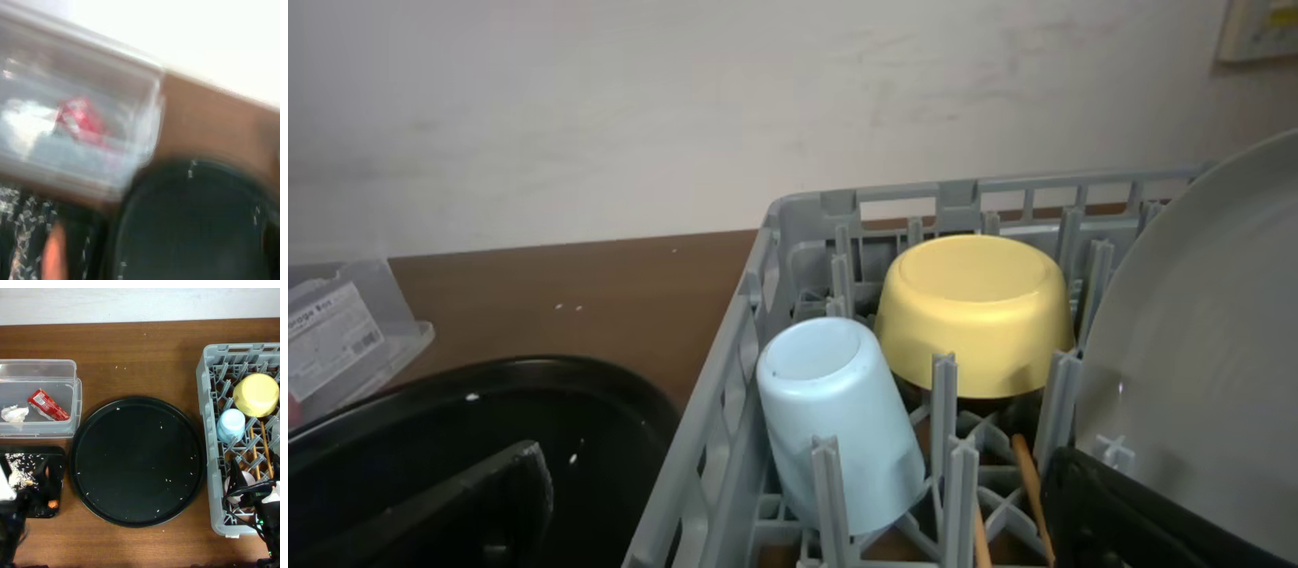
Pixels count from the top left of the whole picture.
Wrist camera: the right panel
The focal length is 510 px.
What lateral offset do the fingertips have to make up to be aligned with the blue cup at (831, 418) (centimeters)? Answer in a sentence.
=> Seen from the wrist camera, the blue cup at (831, 418) is offset from the fingertips by 1.8 cm to the right.
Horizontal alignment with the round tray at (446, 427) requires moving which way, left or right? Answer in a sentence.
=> The lateral correction needed for the round tray at (446, 427) is to the left.
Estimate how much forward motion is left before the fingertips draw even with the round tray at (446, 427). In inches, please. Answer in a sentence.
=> The remaining forward travel before the fingers are even with the round tray at (446, 427) is 9.0 in.
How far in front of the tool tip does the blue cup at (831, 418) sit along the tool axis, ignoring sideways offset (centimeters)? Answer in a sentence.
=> Looking down the gripper's axis, the fingertips are behind the blue cup at (831, 418) by 10.1 cm.
